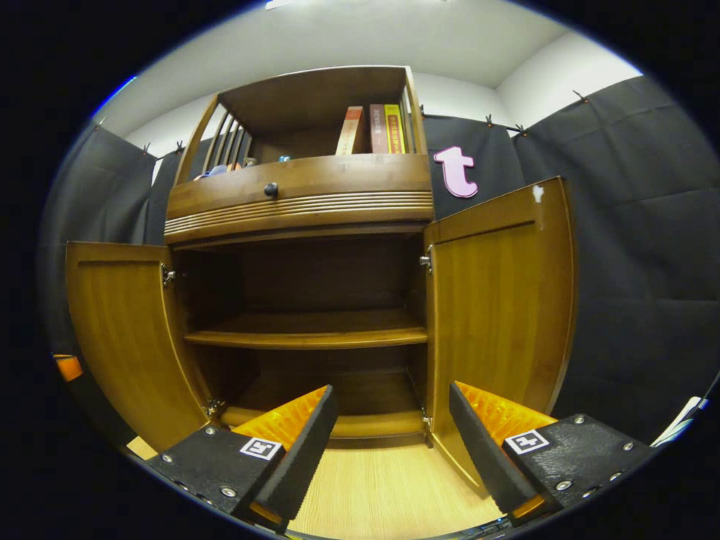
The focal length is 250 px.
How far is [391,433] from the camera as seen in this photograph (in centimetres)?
48.5

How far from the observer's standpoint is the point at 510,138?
0.998 meters

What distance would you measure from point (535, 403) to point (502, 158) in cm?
132.2

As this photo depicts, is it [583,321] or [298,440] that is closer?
[298,440]

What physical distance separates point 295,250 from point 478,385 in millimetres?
745

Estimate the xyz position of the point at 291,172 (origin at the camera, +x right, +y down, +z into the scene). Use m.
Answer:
(-0.138, -0.217, 0.421)

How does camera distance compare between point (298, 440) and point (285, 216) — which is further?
point (285, 216)

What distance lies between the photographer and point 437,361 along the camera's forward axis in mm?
411

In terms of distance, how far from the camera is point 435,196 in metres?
0.975

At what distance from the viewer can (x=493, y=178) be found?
38.39 inches

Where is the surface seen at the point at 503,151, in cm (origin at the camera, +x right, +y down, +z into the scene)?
(76.6, -75.3, 98.9)

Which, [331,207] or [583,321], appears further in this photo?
[583,321]

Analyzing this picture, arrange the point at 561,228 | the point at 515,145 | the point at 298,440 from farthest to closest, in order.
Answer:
the point at 515,145, the point at 561,228, the point at 298,440

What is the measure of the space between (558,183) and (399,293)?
0.737 meters

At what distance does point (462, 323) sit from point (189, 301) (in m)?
0.631

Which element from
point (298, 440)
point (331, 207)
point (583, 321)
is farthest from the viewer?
point (583, 321)

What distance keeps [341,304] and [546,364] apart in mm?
727

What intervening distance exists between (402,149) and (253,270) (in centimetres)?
68.3

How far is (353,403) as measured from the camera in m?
0.648

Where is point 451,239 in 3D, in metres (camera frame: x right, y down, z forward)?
(0.132, -0.051, 0.327)

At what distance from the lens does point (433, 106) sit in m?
1.313

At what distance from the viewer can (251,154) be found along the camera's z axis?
829 mm

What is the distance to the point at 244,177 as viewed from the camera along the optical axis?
42.0cm
